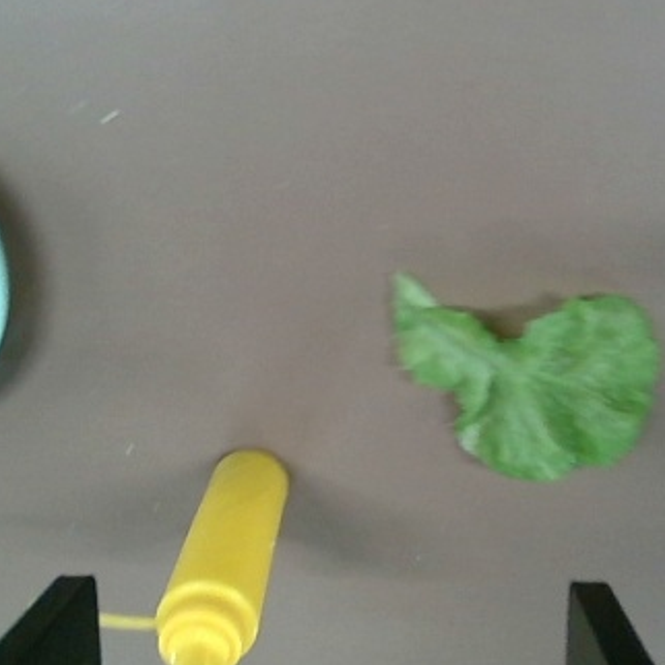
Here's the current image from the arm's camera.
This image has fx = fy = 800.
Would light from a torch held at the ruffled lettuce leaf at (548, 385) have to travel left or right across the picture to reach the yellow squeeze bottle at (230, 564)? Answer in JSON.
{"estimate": "left"}
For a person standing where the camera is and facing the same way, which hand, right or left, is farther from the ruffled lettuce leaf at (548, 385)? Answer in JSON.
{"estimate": "left"}
